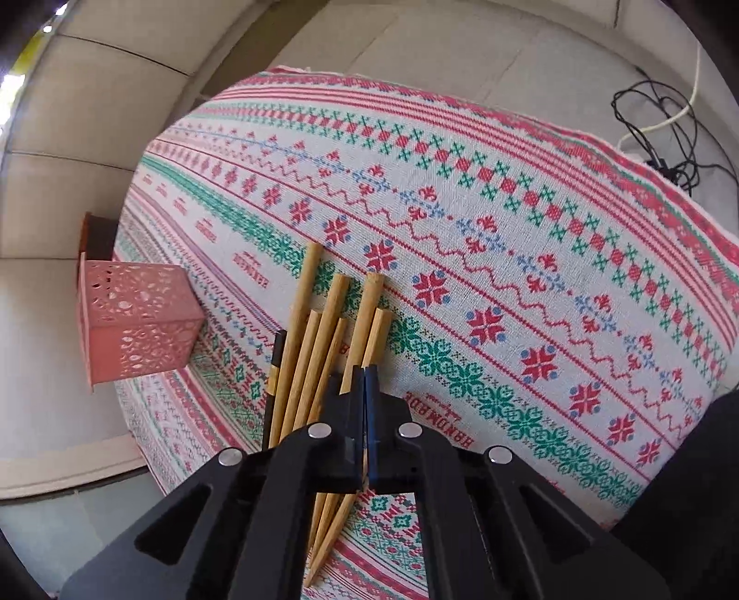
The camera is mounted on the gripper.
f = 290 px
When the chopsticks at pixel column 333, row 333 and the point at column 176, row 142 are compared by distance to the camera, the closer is the chopsticks at pixel column 333, row 333.
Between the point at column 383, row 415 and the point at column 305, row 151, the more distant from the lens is the point at column 305, row 151.
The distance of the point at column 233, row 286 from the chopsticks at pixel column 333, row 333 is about 9 cm.
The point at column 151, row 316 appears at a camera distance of 16 cm.
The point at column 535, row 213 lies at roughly 10 cm from the camera.
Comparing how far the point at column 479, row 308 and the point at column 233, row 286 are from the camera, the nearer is the point at column 479, row 308.
